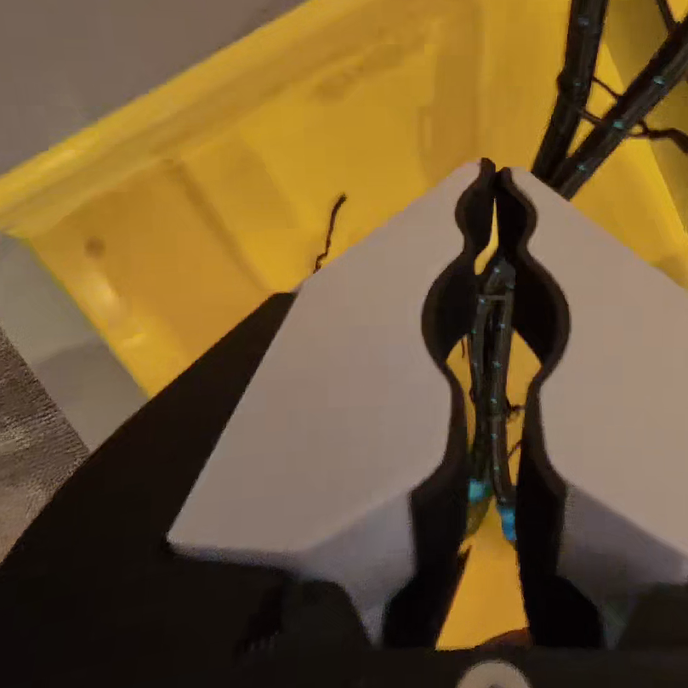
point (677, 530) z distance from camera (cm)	6
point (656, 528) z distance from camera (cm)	6
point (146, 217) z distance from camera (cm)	19
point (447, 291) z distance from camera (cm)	10
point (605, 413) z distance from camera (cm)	8
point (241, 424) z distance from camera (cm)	8
